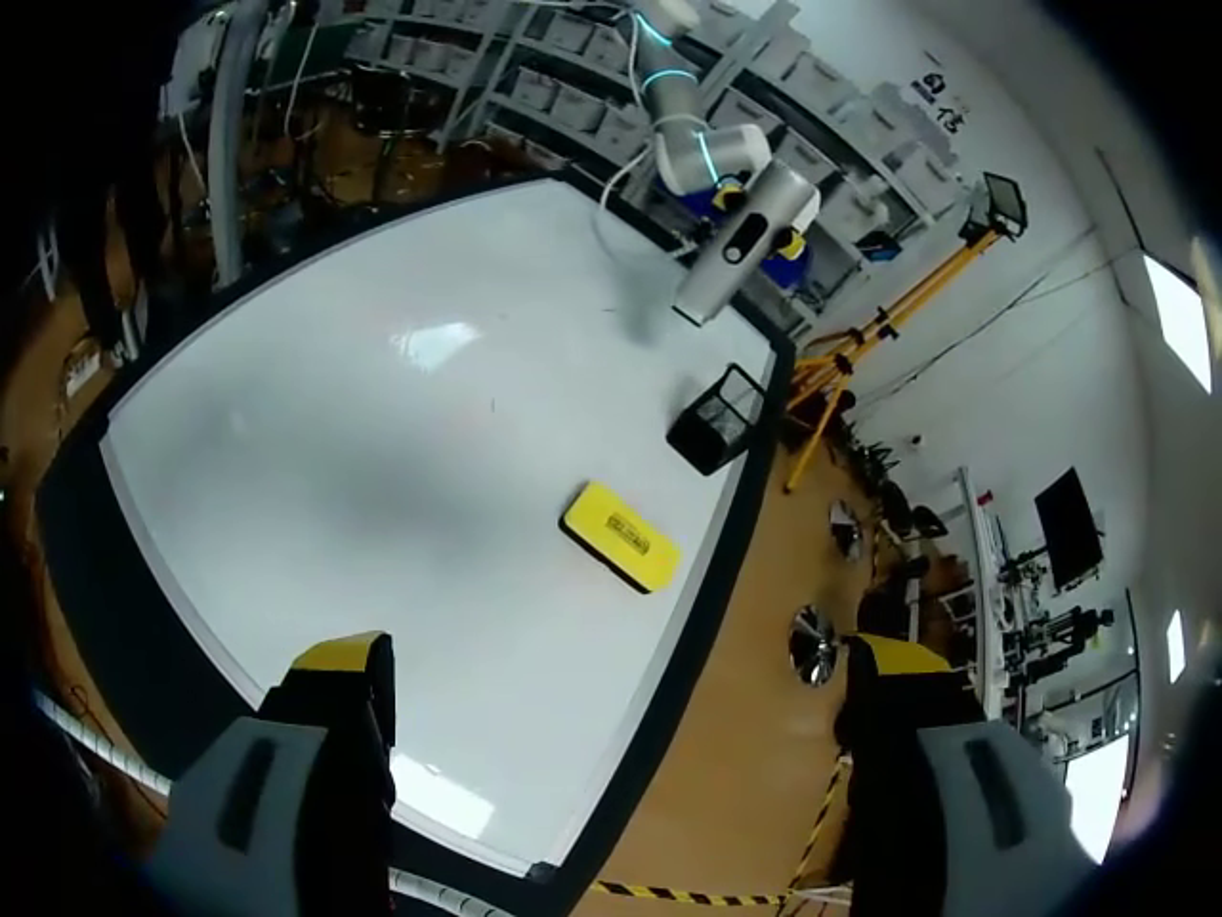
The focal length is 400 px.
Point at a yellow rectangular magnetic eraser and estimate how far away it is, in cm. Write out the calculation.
Position in the image: (600, 520)
Opposite edges: (576, 501), (671, 580)
Apparent size = √((671 − 576)² + (580 − 501)²) = 124 px
Real size ≈ 11.2 cm
Distance from the camera = focal length × real size / apparent size = 400 × 11.2 / 124 = 36.1 cm
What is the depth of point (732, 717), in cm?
119.0
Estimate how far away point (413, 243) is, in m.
0.412
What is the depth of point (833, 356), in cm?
171.4
